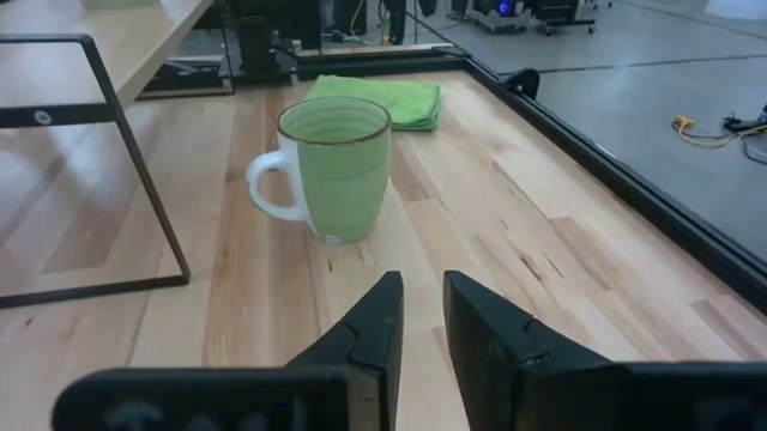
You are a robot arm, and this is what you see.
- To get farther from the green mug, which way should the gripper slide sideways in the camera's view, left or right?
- right
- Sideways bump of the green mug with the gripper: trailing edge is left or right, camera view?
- right
